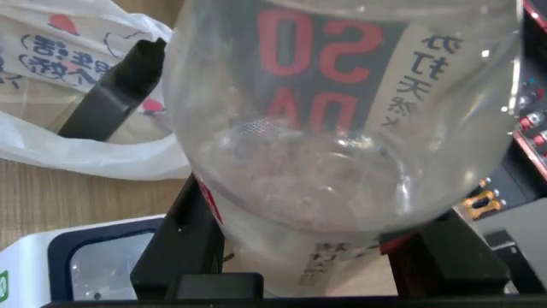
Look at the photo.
(1) What's the camera's distance to the surface at (x=139, y=32)?
[A] 7.9 cm
[B] 17.2 cm
[C] 3.6 cm
[D] 37.3 cm
Solution: D
(2) Tell me how far into the scene the surface at (x=137, y=151) sits, measured from the camera.
[A] 37.4 cm
[B] 25.4 cm
Solution: B
(3) The surface at (x=115, y=156) — depth?
[A] 11.6 cm
[B] 103.0 cm
[C] 24.1 cm
[D] 49.8 cm
Solution: C
(4) What distance separates the surface at (x=104, y=220) from the camera?
[A] 26.9 cm
[B] 52.1 cm
Solution: A
(5) What's the z-distance of the surface at (x=54, y=78) from the camera?
[A] 10.8 cm
[B] 18.0 cm
[C] 49.4 cm
[D] 29.8 cm
Solution: D
(6) depth of the surface at (x=52, y=217)
[A] 23.7 cm
[B] 13.1 cm
[C] 7.3 cm
[D] 42.8 cm
Solution: A
